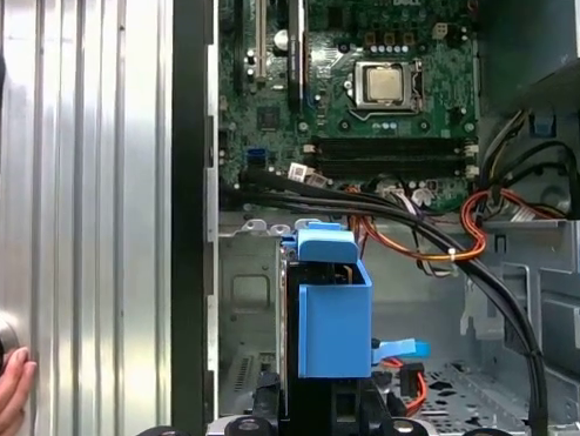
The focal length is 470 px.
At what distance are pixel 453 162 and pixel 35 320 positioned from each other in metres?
0.422

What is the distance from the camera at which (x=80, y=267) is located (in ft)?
1.461

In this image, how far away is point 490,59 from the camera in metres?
0.427

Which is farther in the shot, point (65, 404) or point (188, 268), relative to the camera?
point (65, 404)

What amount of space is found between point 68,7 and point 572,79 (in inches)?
17.89

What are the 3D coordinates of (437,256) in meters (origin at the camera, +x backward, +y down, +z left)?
(-0.348, 0.029, -0.110)

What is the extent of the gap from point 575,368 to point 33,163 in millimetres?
479

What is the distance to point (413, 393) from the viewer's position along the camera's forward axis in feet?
0.989

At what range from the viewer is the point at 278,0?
0.429 m

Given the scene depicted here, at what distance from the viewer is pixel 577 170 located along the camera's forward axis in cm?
44.0

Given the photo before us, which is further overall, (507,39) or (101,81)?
(101,81)

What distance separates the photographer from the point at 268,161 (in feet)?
1.414

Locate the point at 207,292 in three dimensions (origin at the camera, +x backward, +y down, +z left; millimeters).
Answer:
(-275, 44, 49)

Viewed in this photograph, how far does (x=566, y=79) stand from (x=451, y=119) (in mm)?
111

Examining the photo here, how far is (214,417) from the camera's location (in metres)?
0.276

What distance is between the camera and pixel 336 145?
42.8 centimetres

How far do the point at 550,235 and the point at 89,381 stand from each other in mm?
416

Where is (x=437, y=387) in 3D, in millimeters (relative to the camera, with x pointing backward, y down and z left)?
(-394, 143, -125)

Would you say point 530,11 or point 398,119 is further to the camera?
point 398,119

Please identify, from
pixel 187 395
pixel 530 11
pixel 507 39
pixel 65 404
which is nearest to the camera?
pixel 187 395

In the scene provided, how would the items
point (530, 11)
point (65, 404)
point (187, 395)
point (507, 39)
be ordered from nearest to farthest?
point (187, 395)
point (530, 11)
point (507, 39)
point (65, 404)

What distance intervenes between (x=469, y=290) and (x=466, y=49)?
0.749ft

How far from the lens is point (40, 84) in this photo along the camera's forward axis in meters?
0.448
